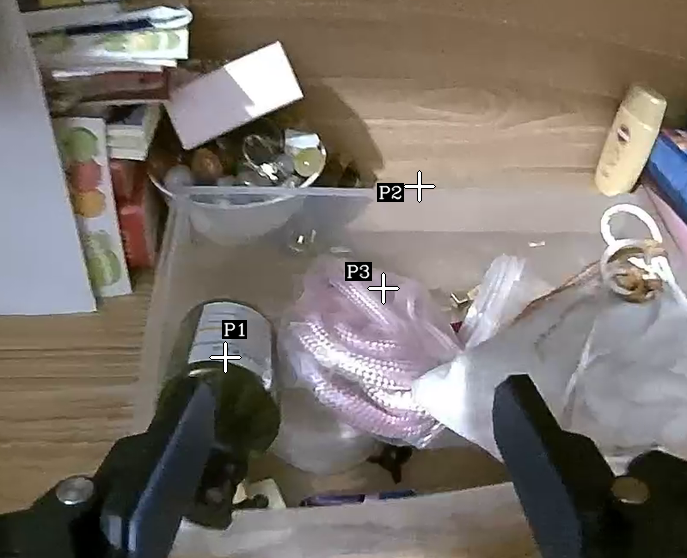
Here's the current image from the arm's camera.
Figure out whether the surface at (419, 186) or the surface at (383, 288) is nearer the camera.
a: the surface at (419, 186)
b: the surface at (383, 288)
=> b
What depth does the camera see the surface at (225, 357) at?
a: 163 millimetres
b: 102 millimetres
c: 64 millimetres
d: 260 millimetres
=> a
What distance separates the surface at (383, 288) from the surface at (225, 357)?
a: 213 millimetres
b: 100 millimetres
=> b
